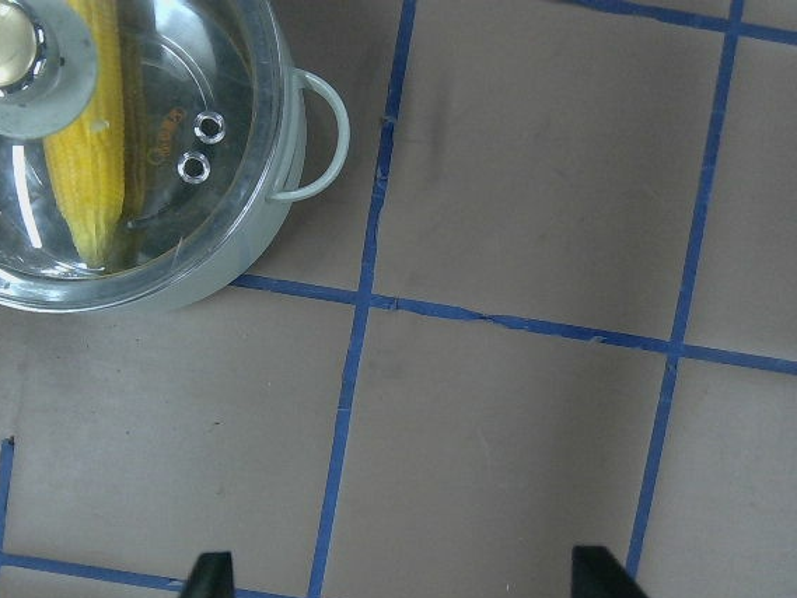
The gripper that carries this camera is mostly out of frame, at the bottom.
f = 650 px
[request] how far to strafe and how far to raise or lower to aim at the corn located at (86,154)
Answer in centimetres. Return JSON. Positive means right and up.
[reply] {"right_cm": -17, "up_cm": 14}
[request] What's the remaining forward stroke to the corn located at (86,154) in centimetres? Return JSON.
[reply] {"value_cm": 24}
